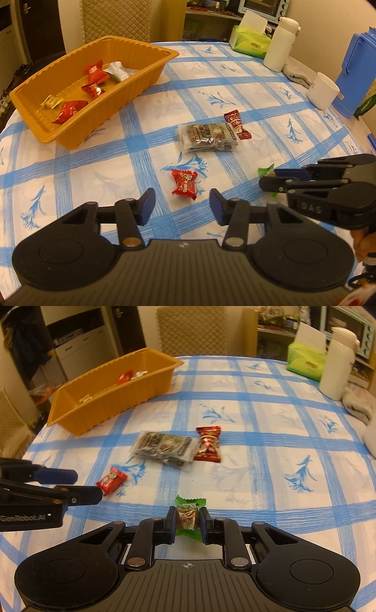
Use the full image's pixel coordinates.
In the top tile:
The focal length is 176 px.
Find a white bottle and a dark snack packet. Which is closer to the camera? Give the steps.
White bottle: pixel (279, 44), depth ≈ 39.8 cm
Dark snack packet: pixel (207, 137), depth ≈ 23.1 cm
Comparison: 23.1 < 39.8
Answer: dark snack packet
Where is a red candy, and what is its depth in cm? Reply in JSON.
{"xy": [184, 181], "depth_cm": 19.2}
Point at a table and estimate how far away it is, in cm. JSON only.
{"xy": [235, 77], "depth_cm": 38.8}
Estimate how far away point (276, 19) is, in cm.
93.5
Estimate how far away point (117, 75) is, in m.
0.303
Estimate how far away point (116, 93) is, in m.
0.221
